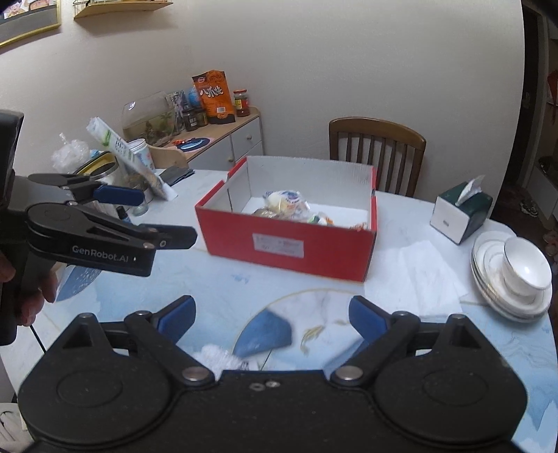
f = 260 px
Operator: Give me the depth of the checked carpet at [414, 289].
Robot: checked carpet not found
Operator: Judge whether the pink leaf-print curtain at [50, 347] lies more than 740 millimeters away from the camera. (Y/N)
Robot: no pink leaf-print curtain in view
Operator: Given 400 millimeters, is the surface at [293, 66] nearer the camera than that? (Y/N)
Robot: N
